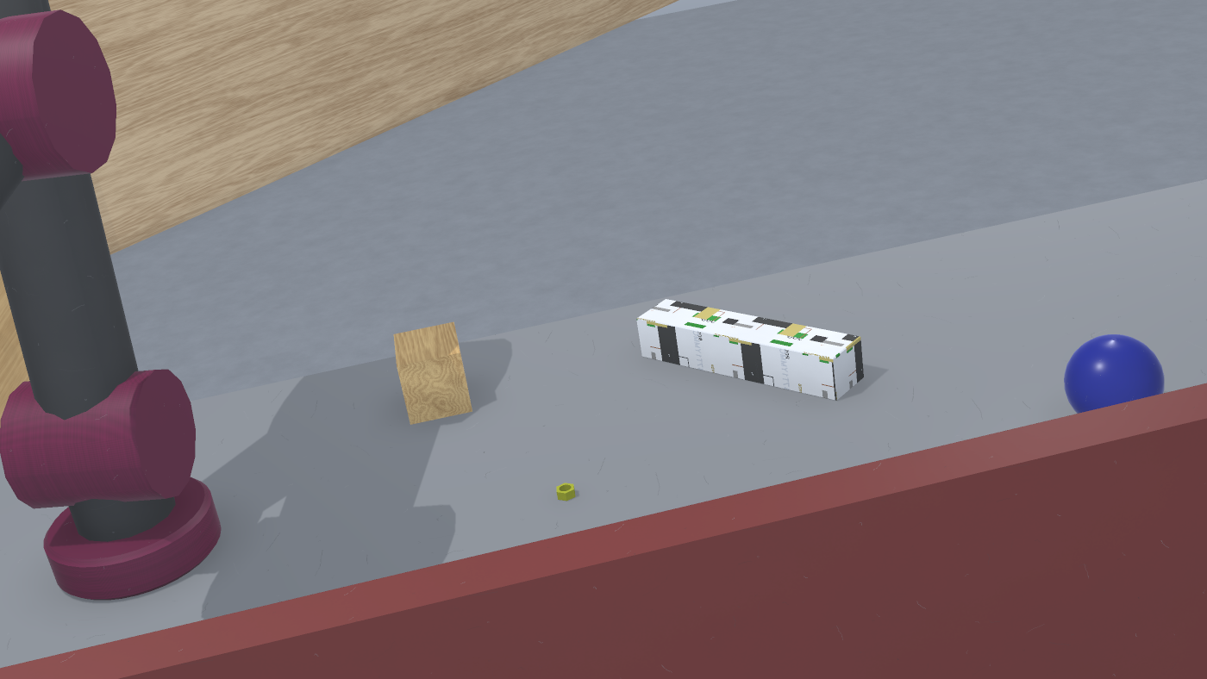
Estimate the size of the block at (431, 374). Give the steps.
Physical size ~ 7.9 cm
Opposite edges: (422, 329), (441, 417)
Size in pixels = sqrt((441 - 422)**2 + (417 - 329)**2) = 90 px
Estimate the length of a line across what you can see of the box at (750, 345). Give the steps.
Physical size ~ 5.3 cm
Opposite edges: (744, 379), (756, 316)
Size in pixels = sqrt((756 - 744)**2 + (379 - 316)**2) = 64 px
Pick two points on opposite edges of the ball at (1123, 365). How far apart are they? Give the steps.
Physical size ~ 6.3 cm
Opposite edges: (1064, 380), (1157, 358)
Size in pixels = sqrt((1157 - 1064)**2 + (380 - 358)**2) = 96 px
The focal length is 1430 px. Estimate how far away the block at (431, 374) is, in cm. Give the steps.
Depth = focal length * physical size / size in pixels = 1430 * 7.9 / 90 = 125.5 cm
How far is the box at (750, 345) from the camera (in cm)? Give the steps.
Depth = focal length * physical size / size in pixels = 1430 * 5.3 / 64 = 118.4 cm
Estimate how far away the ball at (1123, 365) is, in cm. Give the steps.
Depth = focal length * physical size / size in pixels = 1430 * 6.3 / 96 = 93.8 cm
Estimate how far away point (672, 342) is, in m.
1.197
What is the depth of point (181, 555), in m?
1.011
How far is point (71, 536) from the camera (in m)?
1.024
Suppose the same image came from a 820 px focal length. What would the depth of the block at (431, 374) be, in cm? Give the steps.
Depth = focal length * physical size / size in pixels = 820 * 7.9 / 90 = 72.0 cm
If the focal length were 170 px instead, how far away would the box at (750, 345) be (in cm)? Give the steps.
Depth = focal length * physical size / size in pixels = 170 * 5.3 / 64 = 14.1 cm
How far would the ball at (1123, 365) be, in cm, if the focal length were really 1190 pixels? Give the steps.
Depth = focal length * physical size / size in pixels = 1190 * 6.3 / 96 = 78.1 cm
